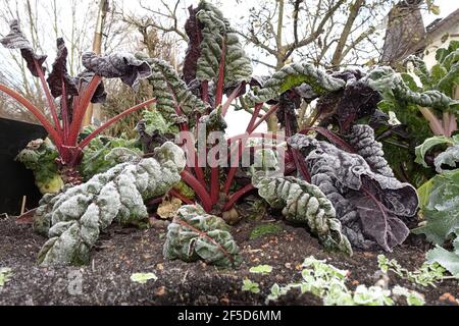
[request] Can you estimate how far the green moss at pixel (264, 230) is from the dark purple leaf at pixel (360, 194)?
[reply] about 170mm
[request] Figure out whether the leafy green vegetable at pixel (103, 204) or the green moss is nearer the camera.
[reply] the leafy green vegetable
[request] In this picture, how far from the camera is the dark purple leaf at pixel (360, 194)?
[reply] about 938mm
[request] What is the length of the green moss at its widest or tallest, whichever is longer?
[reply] about 55mm
